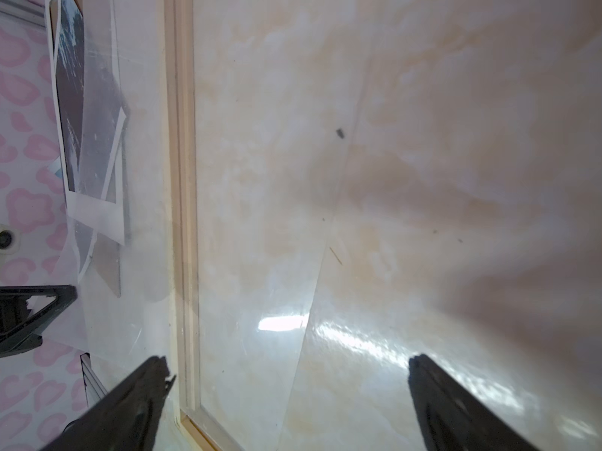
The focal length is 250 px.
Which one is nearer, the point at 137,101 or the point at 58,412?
the point at 137,101

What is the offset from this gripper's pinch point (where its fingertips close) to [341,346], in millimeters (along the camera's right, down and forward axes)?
(30, 15, 55)

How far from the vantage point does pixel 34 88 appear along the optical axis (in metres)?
0.510

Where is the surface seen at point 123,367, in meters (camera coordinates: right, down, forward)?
(-0.302, 0.227, 0.409)

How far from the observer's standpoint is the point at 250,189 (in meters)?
0.178

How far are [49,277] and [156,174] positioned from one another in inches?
21.53

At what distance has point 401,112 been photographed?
11.6 centimetres

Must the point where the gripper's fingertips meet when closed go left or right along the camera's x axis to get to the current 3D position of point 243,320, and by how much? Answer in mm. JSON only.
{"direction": "left", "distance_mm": 40}

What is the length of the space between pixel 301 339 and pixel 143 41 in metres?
0.301

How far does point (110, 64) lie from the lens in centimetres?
29.3

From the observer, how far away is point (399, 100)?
11.6 cm

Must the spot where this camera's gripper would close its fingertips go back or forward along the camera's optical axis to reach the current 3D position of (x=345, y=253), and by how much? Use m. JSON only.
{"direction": "forward", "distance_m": 0.046}

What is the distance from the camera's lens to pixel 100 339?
1.559 feet

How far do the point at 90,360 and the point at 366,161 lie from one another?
0.736 metres

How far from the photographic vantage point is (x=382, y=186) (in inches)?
4.90

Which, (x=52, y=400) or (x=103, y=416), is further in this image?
(x=52, y=400)

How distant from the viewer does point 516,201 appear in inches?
3.82

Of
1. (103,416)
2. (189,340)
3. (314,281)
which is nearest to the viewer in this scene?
(103,416)

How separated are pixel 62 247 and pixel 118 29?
53.4 cm

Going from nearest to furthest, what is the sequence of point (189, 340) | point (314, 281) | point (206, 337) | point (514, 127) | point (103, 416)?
point (103, 416) → point (514, 127) → point (314, 281) → point (206, 337) → point (189, 340)

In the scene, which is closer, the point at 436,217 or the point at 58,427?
the point at 436,217

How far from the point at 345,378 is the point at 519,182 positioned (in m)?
0.124

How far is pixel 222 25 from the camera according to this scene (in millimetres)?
176

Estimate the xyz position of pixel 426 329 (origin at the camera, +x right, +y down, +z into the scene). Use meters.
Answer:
(0.058, 0.045, 0.120)

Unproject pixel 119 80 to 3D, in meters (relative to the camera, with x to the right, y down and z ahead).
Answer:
(-0.215, -0.160, 0.286)

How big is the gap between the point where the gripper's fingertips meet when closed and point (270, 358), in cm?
10.3

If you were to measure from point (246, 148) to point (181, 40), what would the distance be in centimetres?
11.7
